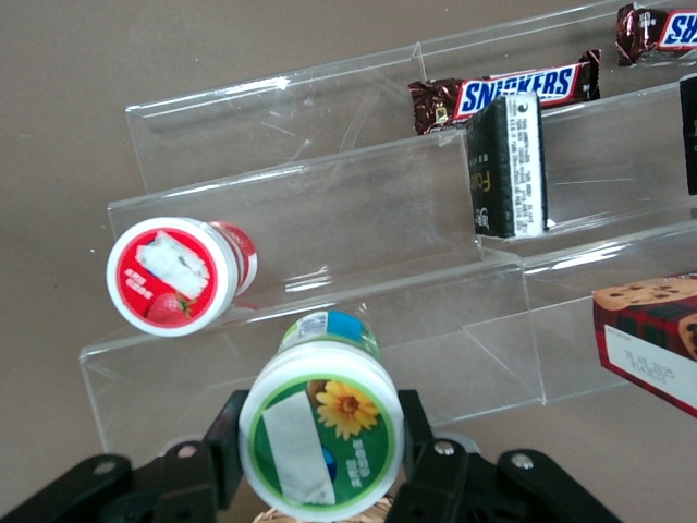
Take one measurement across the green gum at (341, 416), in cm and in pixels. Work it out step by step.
Real size ≈ 5.1 cm
Edge pixels: (239, 416), (403, 416)
Apparent size = 403 - 239 = 164 px
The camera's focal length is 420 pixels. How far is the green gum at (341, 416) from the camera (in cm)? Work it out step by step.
Distance from the camera = focal length * real size / apparent size = 420 * 5.1 / 164 = 13.1 cm
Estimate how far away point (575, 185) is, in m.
0.340
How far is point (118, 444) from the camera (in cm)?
21.4
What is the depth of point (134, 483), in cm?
10.1
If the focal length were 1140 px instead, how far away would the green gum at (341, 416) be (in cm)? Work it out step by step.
Distance from the camera = focal length * real size / apparent size = 1140 * 5.1 / 164 = 35.5 cm
